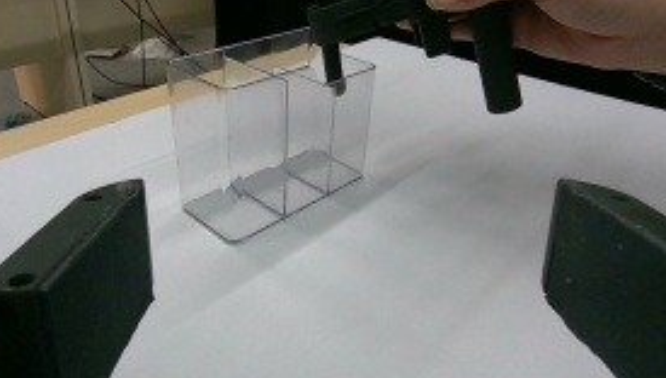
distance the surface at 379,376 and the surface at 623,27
Looks like 231 mm.
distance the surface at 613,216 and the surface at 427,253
Looks like 247 mm.
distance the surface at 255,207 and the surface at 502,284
Looks like 151 mm.
